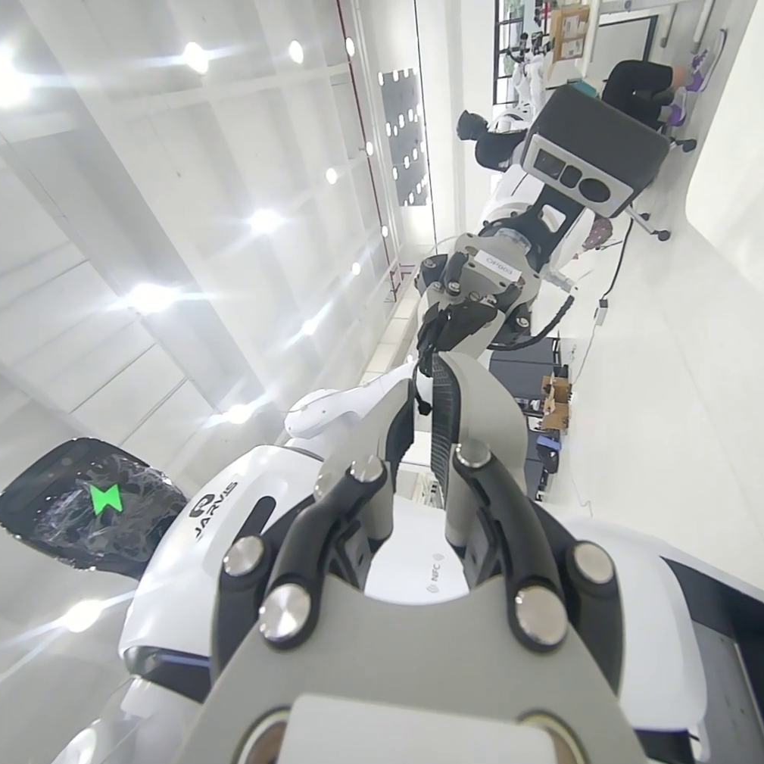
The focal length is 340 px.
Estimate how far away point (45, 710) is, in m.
2.73
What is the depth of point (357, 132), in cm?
638.0
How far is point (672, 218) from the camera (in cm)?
227.2
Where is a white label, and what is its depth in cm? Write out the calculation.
Pixel: (344, 748)
Edge pixels: (282, 747), (553, 747)
Apparent span = 553 − 282 = 271 px
Actual span ≈ 4.1 cm
Distance = focal length × actual span ÷ apparent span = 340 × 4.1 ÷ 271 = 5.1 cm
